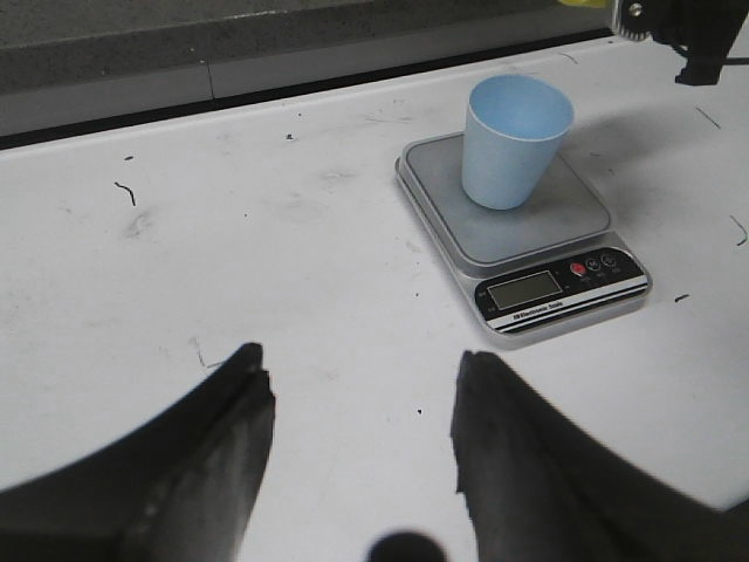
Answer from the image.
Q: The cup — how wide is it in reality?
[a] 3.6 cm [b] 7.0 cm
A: b
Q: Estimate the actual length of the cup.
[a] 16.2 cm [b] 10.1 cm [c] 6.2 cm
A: b
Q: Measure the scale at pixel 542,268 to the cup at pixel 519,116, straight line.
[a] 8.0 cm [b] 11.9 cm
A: b
